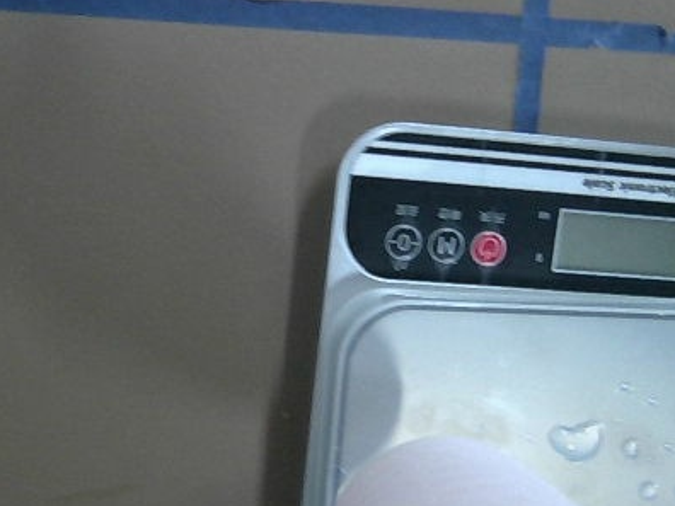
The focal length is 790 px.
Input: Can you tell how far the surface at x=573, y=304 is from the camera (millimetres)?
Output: That's 263 mm.
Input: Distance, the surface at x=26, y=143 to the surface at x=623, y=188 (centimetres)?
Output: Close to 19.9 cm.
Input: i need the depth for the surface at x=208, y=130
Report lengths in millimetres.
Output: Roughly 264 mm from the viewpoint.
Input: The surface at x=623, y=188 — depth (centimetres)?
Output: 27.5 cm or so.
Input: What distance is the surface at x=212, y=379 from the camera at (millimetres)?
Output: I'd say 274 mm.
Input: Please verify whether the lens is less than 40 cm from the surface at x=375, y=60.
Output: yes
